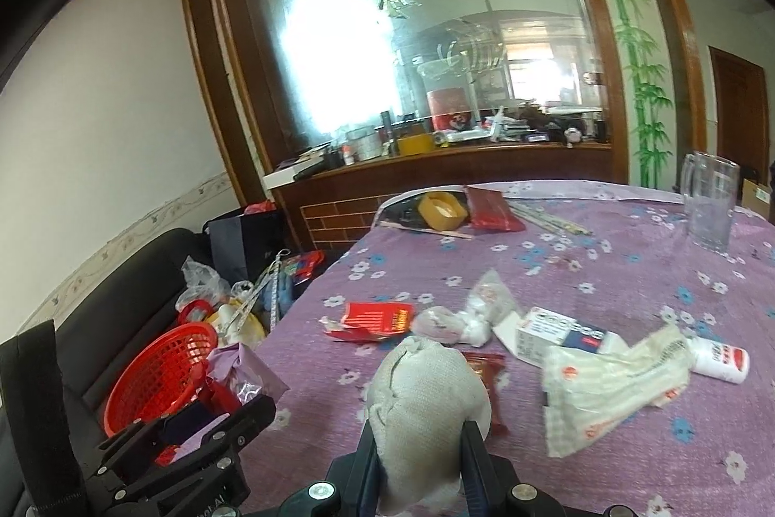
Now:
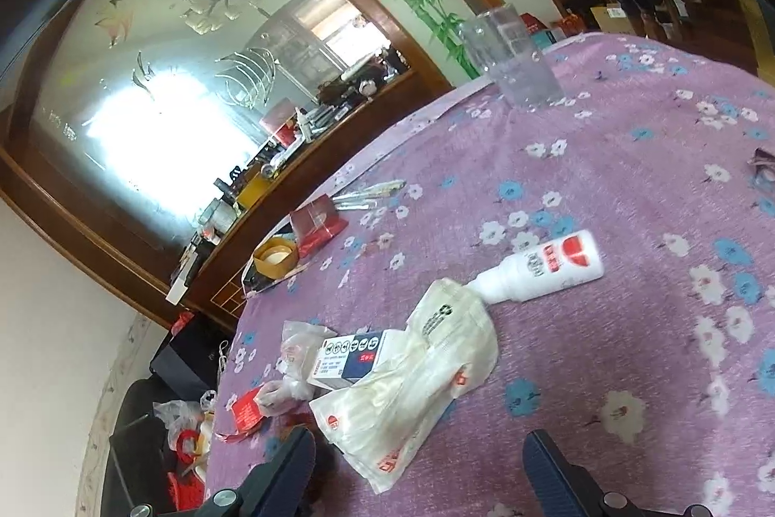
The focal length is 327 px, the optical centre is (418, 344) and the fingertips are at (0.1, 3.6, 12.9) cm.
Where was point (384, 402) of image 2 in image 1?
[614, 381]
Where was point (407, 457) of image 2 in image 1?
[601, 435]
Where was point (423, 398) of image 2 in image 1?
[653, 391]
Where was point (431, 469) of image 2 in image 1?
[608, 453]
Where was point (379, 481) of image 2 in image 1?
[561, 445]
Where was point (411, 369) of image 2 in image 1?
[643, 368]
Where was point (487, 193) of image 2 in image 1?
[667, 285]
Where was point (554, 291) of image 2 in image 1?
[712, 376]
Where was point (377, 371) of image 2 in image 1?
[610, 355]
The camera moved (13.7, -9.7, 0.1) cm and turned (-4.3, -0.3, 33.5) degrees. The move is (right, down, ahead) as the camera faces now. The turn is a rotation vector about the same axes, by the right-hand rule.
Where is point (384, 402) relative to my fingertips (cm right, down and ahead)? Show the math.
Match in image 1: (614, 381)
Lens distortion: too large to triangulate
Estimated depth ≈ 17.9 cm
Right of the camera = (x - centre x) · depth / focal length = (384 - 418) · 17.9 / 327 = -1.9 cm
Down from the camera = (y - centre y) · depth / focal length = (402 - 344) · 17.9 / 327 = 3.2 cm
From the fingertips = (right, down, depth) - fingertips = (-1.9, 3.2, 17.9) - (0.1, 3.6, 12.9) = (-2.0, -0.4, 5.0) cm
Would closing now pinch that exact spot? no
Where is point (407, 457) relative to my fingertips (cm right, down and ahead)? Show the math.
Match in image 1: (601, 435)
Lens distortion: too large to triangulate
Estimated depth ≈ 19.0 cm
Right of the camera ≈ -0.6 cm
Down from the camera ≈ 6.8 cm
From the fingertips = (right, down, depth) - fingertips = (-0.6, 6.8, 19.0) - (0.1, 3.6, 12.9) = (-0.7, 3.2, 6.1) cm
Would closing now pinch that exact spot? no
